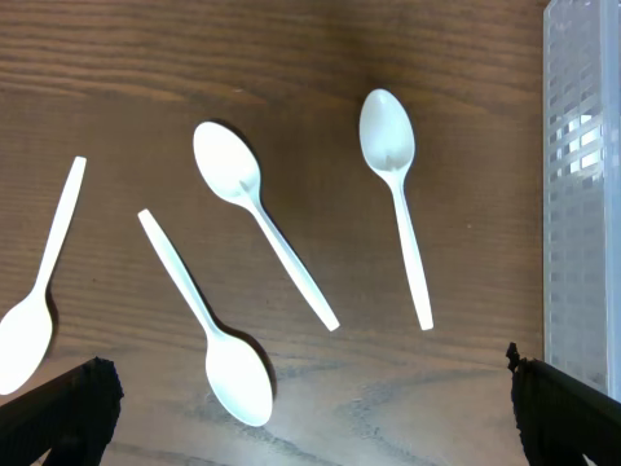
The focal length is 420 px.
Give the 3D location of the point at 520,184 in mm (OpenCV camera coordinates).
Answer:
(151, -35, 300)

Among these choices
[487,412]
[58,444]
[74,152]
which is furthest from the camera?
[74,152]

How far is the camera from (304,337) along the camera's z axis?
293 mm

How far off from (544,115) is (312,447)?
0.945 ft

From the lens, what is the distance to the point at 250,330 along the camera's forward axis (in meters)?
0.294

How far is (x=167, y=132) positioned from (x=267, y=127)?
74 mm

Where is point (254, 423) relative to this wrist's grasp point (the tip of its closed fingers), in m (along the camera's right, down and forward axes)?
(-0.038, 0.096, 0.190)

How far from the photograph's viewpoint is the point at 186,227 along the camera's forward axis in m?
0.303

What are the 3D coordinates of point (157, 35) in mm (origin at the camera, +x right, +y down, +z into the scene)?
(-117, -150, 319)

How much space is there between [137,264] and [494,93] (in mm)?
288

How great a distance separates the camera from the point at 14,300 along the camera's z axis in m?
0.301

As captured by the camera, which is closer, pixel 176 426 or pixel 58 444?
pixel 58 444

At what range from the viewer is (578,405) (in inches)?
2.84

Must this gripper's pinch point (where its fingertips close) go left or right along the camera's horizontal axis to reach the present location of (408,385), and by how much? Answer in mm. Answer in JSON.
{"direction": "right", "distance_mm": 68}

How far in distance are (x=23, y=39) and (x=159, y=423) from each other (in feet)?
1.004

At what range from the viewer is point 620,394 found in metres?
0.205

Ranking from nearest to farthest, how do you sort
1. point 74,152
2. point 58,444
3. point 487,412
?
point 58,444 < point 487,412 < point 74,152

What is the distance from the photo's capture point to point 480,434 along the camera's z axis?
283mm

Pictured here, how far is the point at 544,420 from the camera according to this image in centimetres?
8.2

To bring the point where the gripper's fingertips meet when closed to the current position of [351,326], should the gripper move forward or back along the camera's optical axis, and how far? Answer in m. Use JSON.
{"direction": "forward", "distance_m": 0.198}

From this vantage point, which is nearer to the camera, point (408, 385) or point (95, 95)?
point (408, 385)

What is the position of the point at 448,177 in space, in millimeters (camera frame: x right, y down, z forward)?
(99, -40, 302)

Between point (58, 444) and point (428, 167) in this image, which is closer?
point (58, 444)

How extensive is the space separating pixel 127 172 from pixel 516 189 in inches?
11.13

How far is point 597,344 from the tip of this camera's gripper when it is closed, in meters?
0.201

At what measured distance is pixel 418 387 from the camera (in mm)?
287

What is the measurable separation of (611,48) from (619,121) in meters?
0.040
